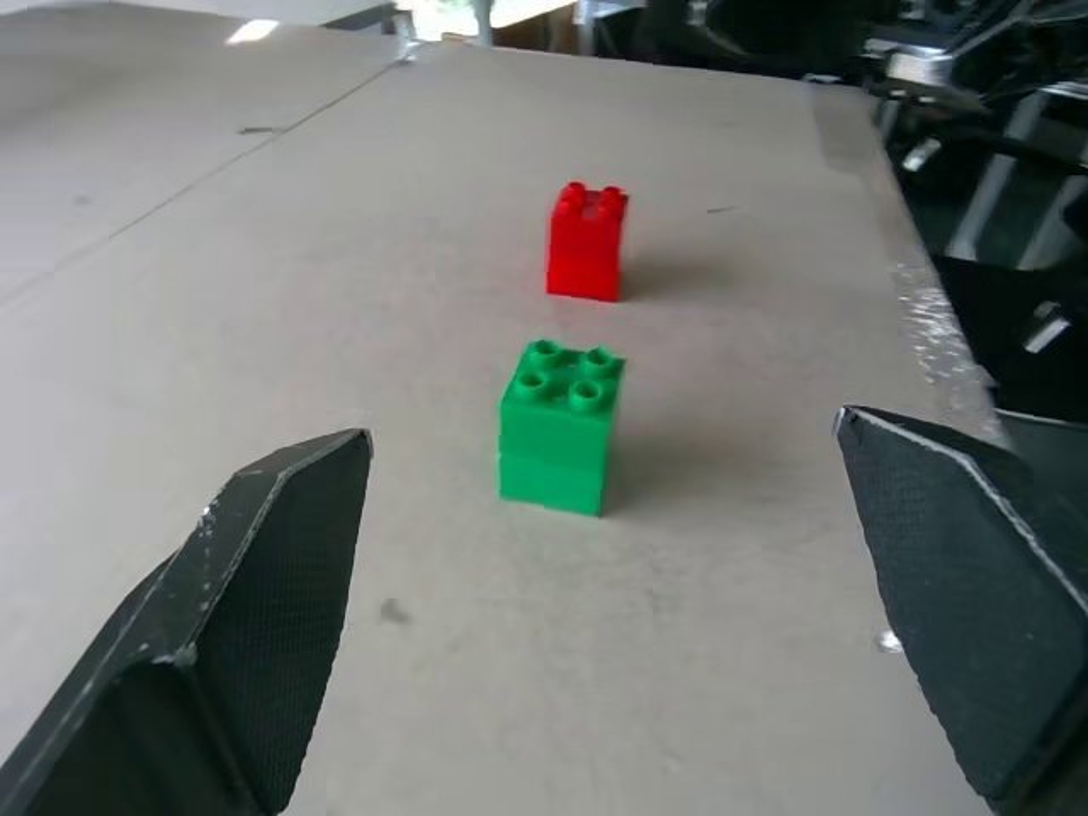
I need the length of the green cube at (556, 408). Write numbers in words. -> Two inches
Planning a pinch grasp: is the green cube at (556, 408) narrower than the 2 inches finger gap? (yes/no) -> Yes
